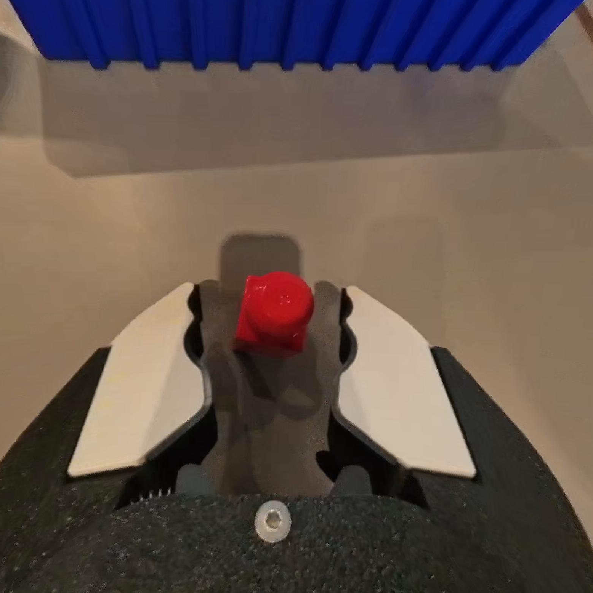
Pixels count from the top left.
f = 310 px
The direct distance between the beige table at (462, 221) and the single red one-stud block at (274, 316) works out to 181 mm.
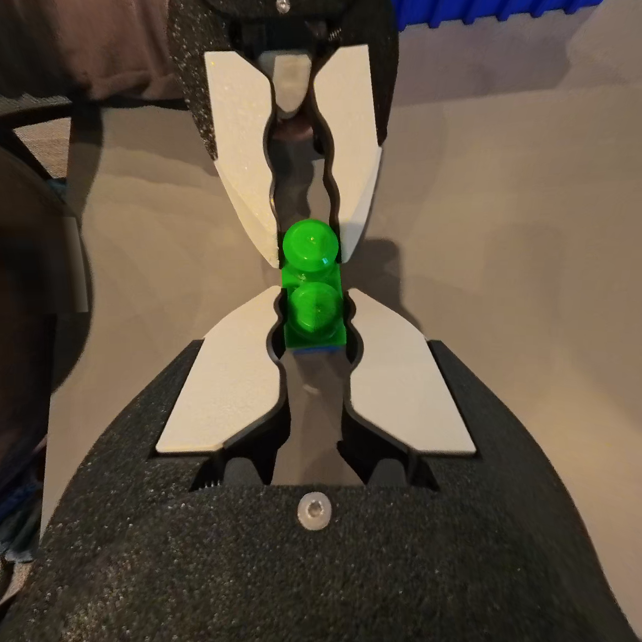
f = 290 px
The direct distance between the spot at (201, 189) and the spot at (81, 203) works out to 94 mm.
